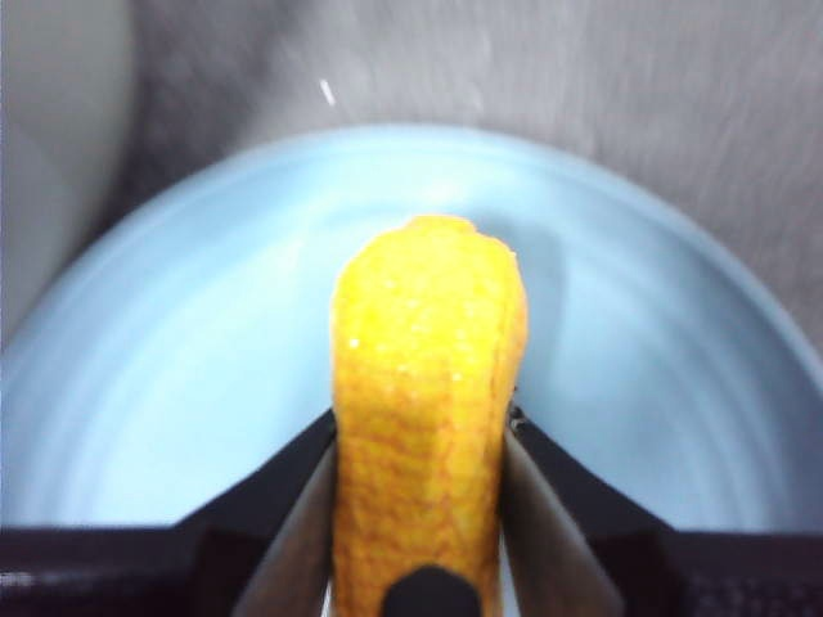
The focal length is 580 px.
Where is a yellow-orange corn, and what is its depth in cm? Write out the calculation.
Location: (427, 387)
Opposite edges: (334, 416), (506, 416)
Size in pixels = 506 - 334 = 172 px
True size ≈ 3.3 cm
Distance from the camera = focal length · true size / size in pixels = 580 · 3.3 / 172 = 11.1 cm
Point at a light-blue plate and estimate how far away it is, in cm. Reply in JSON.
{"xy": [167, 387], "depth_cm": 15.8}
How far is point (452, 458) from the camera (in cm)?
10.2
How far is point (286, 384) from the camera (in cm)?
15.4
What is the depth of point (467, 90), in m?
0.175
